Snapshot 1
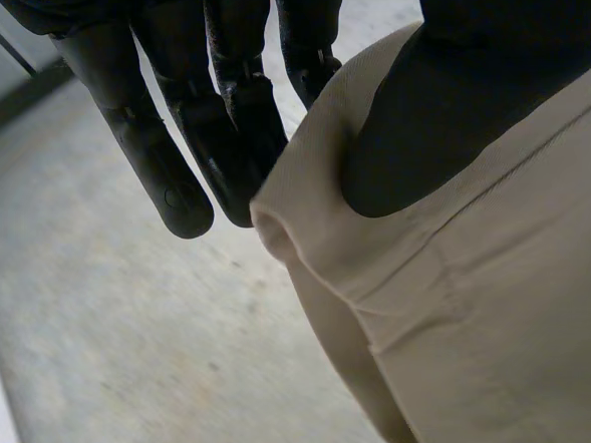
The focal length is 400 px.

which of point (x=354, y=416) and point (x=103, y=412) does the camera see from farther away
Point (x=103, y=412)

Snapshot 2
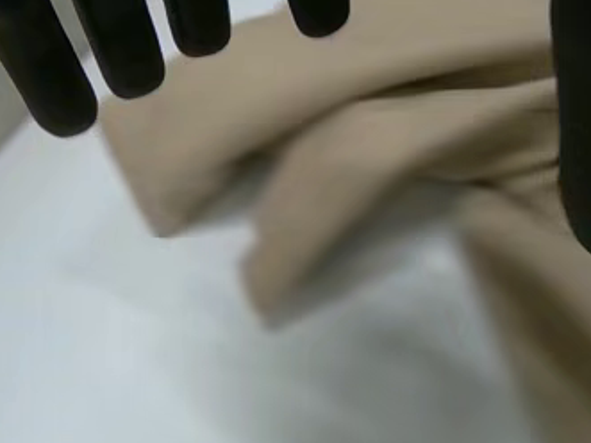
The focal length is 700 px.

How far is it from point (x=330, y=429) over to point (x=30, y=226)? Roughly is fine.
337 mm

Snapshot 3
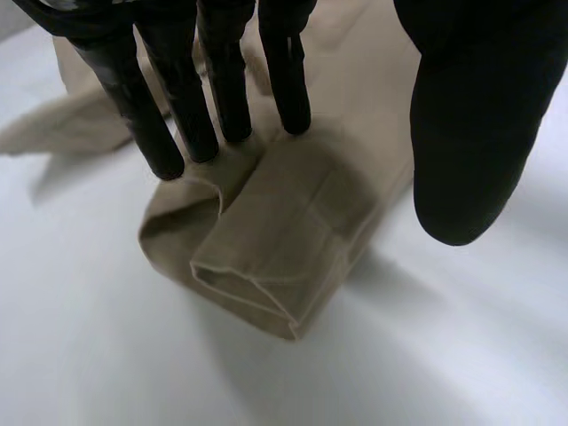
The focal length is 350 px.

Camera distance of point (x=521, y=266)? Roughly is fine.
144 mm

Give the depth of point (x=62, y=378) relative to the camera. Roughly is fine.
168 mm

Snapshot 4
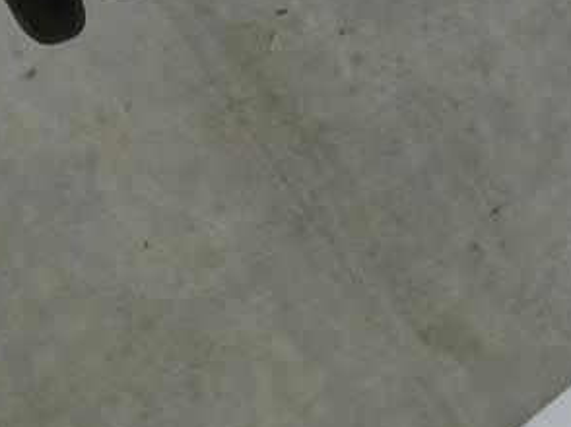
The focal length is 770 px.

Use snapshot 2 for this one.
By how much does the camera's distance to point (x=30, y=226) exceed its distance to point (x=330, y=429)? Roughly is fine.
259 mm

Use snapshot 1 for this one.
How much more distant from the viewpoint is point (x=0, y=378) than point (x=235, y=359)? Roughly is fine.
95 mm

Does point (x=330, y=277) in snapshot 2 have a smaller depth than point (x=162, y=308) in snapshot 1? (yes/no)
Yes

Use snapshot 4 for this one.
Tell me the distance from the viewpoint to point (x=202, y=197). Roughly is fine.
656 mm

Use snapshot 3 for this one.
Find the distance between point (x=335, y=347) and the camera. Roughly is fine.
143 mm

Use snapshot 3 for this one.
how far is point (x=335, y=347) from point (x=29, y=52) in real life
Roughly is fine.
606 mm

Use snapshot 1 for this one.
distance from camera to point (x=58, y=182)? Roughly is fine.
933 mm

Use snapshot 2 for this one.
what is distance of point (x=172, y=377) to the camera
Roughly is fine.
314 mm

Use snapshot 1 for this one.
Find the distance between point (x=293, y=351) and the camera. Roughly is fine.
557 mm

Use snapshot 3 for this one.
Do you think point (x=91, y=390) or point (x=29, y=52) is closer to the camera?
Point (x=91, y=390)

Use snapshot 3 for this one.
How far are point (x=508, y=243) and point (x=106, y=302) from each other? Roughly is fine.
200 mm

